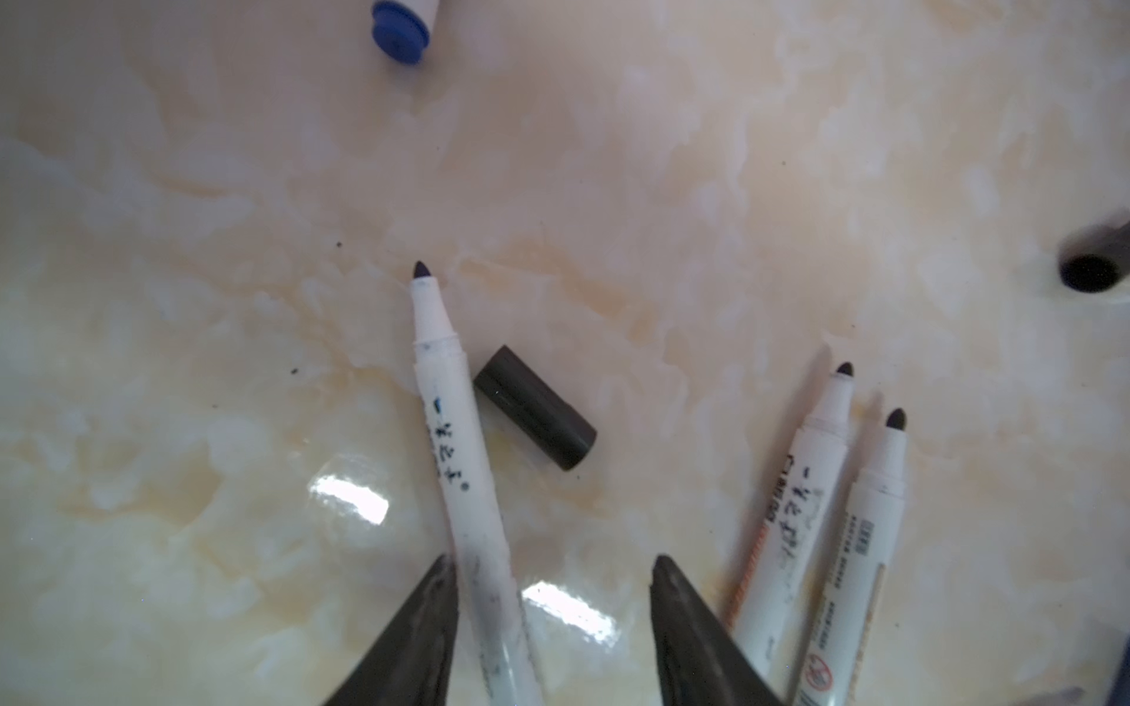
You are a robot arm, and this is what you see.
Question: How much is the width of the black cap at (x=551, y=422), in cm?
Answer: 1.2 cm.

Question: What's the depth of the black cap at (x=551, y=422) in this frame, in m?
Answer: 0.103 m.

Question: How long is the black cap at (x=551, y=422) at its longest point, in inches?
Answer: 1.4 in.

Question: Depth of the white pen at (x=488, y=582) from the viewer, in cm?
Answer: 10.1 cm.

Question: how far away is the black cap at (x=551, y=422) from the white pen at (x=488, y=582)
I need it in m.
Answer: 0.041 m.

